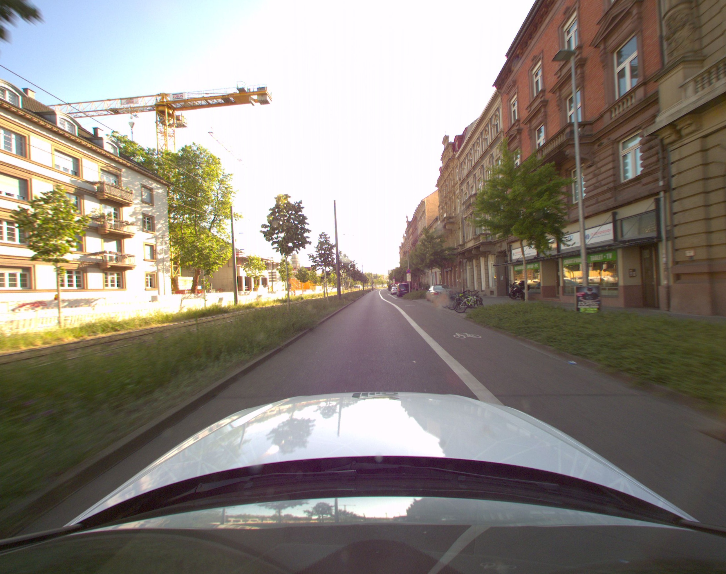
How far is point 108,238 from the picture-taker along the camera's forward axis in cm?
2729

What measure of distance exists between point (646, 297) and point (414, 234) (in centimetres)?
6602

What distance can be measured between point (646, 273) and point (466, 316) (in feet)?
25.2

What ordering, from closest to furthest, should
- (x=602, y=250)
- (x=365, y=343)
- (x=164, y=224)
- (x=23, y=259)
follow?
(x=365, y=343), (x=602, y=250), (x=23, y=259), (x=164, y=224)

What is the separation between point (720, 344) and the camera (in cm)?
386

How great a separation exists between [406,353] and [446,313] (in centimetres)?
920

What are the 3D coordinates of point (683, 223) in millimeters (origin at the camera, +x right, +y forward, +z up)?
(10685, 9022, 2089)

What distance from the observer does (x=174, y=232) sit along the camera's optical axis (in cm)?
4037

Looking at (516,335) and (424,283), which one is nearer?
(516,335)

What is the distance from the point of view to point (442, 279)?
148 ft

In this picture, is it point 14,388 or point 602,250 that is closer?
point 14,388

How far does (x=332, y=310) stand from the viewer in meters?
17.4

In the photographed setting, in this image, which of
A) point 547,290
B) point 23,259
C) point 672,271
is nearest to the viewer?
point 672,271

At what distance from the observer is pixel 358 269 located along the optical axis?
51430 mm

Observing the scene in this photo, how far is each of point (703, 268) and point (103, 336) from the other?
72.8ft

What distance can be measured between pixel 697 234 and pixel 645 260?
3302 millimetres

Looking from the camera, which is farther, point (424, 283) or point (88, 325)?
point (424, 283)

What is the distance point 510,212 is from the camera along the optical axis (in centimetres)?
1148

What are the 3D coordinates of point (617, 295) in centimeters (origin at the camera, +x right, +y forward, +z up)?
(1108, 1188, -36)

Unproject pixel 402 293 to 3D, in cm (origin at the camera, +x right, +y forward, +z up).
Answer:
(563, 3897, -87)

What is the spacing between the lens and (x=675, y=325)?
5.24 metres

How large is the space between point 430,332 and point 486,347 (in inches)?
99.4

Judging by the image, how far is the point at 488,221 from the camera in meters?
11.7
